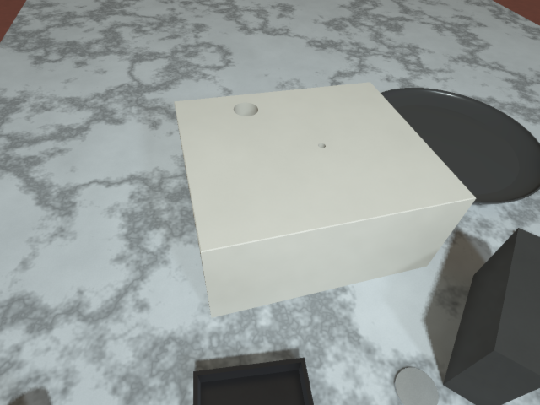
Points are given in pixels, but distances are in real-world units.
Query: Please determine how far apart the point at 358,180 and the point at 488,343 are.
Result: about 4.4 in
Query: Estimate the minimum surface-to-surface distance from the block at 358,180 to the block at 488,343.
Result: about 1.3 in
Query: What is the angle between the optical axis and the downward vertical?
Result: about 42°
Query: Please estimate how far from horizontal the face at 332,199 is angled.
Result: about 0°
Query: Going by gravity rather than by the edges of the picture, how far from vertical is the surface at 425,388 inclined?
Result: about 90°
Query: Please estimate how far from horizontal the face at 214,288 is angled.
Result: about 90°
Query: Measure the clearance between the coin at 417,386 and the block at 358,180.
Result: about 2.5 in
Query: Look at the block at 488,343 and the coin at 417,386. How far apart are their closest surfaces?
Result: about 0.2 in
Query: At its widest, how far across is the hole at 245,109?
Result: about 0.7 in
